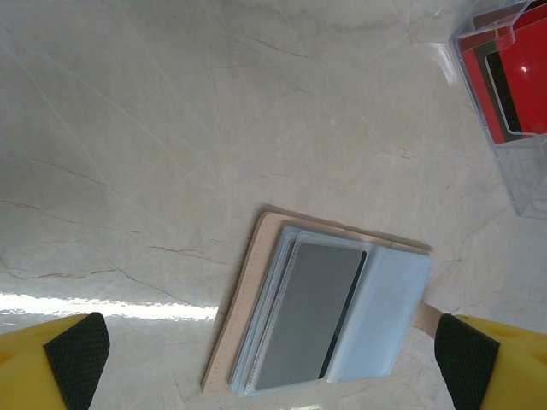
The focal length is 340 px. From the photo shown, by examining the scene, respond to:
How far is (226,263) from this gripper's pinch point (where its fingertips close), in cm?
7.5

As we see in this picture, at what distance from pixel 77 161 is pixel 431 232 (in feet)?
0.751

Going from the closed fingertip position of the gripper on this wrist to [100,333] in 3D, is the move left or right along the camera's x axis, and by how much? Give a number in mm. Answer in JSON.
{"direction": "left", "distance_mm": 46}

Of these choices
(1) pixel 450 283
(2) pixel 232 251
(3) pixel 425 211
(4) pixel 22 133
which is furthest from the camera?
(1) pixel 450 283

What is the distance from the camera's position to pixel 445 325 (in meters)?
0.088

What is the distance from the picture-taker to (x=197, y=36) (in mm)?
129

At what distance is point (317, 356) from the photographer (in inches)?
8.01

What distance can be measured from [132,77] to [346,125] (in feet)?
0.353

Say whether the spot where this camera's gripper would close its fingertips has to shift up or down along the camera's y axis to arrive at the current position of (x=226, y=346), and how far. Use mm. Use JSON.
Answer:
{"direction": "down", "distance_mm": 38}

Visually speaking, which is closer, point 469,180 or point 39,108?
point 39,108

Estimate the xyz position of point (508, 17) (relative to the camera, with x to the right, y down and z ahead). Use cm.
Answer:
(13.1, -10.3, 18.1)

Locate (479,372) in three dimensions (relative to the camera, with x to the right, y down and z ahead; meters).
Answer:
(0.048, 0.038, 0.075)

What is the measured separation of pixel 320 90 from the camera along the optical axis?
164 mm

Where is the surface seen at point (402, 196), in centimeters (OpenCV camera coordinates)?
(8.7, -0.7, 21.7)

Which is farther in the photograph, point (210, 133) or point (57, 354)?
point (210, 133)

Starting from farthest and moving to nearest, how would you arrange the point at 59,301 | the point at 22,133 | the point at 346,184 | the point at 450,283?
the point at 450,283 > the point at 346,184 > the point at 59,301 > the point at 22,133

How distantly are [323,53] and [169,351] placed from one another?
0.162 meters

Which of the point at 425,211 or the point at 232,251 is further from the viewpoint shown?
the point at 425,211

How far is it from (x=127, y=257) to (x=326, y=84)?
0.122 metres

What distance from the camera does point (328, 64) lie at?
0.534ft

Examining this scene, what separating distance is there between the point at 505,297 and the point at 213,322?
0.329m

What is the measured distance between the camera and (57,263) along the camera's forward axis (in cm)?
12.7

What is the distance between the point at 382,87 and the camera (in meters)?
0.184

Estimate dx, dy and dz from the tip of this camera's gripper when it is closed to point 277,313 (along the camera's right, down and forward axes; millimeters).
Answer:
(4, 21, 85)

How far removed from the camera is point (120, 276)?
0.140 m

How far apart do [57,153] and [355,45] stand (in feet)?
0.468

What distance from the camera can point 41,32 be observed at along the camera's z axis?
106mm
